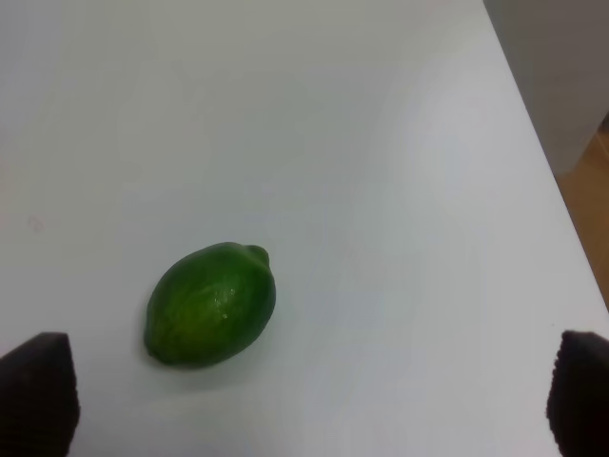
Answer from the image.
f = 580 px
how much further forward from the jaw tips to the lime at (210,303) 0.195 meters
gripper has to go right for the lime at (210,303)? Nope
